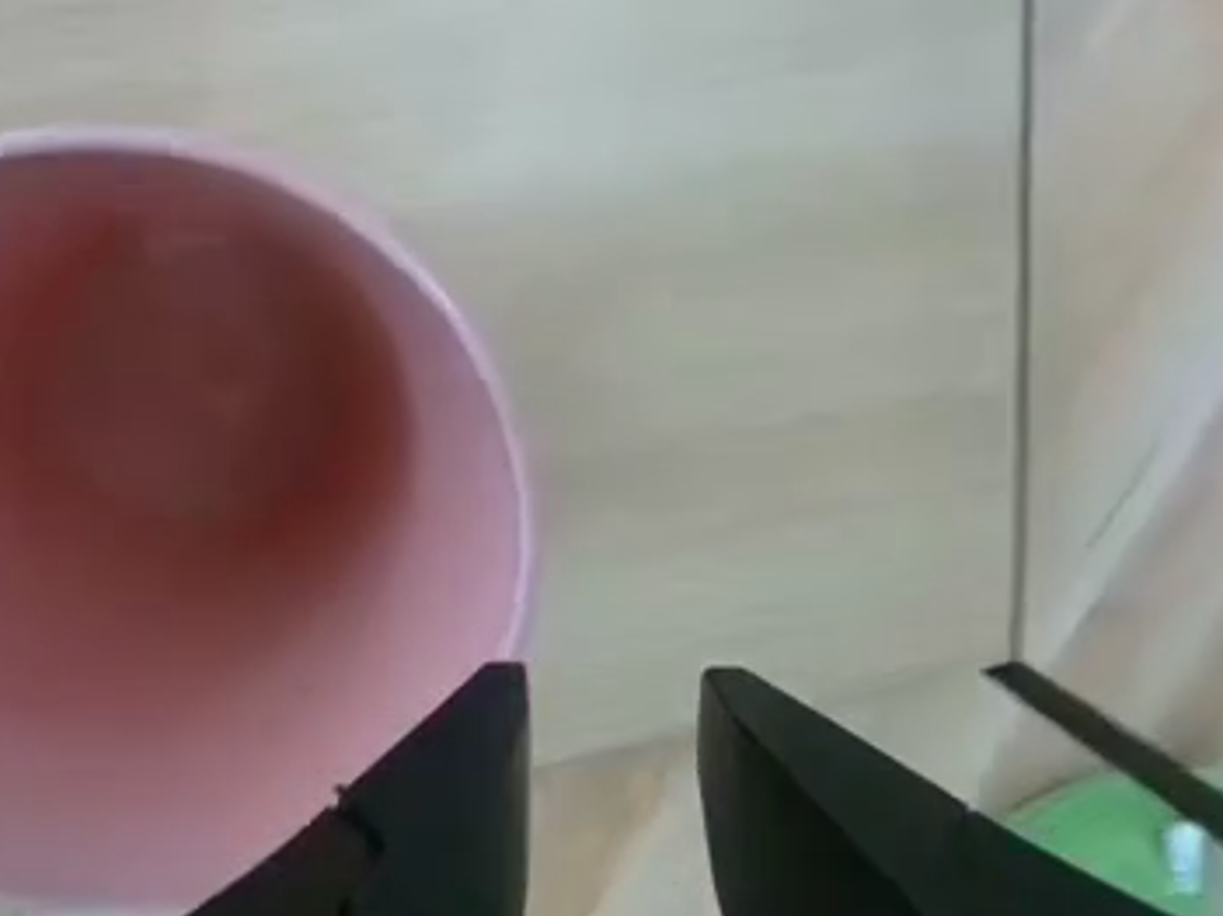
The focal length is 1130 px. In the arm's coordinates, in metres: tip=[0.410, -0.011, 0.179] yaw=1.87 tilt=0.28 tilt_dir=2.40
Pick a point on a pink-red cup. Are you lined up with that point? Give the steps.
Pink-red cup: pixel (88, 475)
Spot straight below the gripper: (422, 486)
Offset right in the picture ≈ -0.063 m
Offset up in the picture ≈ 0.006 m
Picture right, in the arm's axes = (cos(yaw), sin(yaw)) = (cos(1.87), sin(1.87)) = (-0.295, 0.956)
Picture up, in the arm's axes = (-sin(yaw), cos(yaw)) = (-0.956, -0.295)
Move = offset right × picture right + offset up × picture up = -0.063 × (-0.295, 0.956) + 0.006 × (-0.956, -0.295) = (0.013, -0.062) m
Goal = tip + move = (0.410, -0.011) + (0.013, -0.062) = (0.423, -0.073) m
Distance to move = √(0.013² + (-0.062)²) = 0.063 m
Lined up (within 0.02 m)? 0.063 ≥ 0.02, so no
